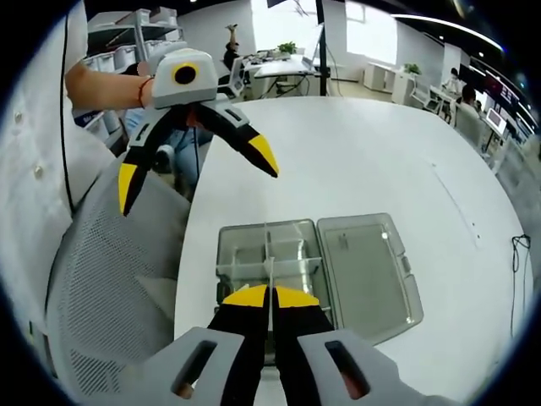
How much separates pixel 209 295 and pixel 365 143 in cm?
45.7

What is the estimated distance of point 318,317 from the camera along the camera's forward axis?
69 mm

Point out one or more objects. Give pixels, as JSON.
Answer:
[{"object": "mesh chair", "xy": [109, 278]}]

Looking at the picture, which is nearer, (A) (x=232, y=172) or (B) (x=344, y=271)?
(B) (x=344, y=271)

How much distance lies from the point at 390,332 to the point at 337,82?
185.81 inches

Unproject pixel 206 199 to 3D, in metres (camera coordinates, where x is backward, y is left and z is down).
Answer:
(-0.309, 0.117, -0.014)

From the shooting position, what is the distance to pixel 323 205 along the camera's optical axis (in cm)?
27.6

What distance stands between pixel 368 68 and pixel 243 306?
4.948 metres

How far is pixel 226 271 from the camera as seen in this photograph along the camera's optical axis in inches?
7.20

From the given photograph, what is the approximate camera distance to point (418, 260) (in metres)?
0.195

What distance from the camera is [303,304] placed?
82 millimetres

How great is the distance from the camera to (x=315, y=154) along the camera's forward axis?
363mm

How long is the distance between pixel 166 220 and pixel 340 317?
28.1 centimetres

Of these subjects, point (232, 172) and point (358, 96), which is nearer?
point (232, 172)

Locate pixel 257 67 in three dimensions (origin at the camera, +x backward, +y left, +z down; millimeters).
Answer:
(-1531, 153, -1539)

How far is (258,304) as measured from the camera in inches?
3.24

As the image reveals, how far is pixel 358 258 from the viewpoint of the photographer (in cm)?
19.2

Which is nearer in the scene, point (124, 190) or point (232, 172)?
point (124, 190)
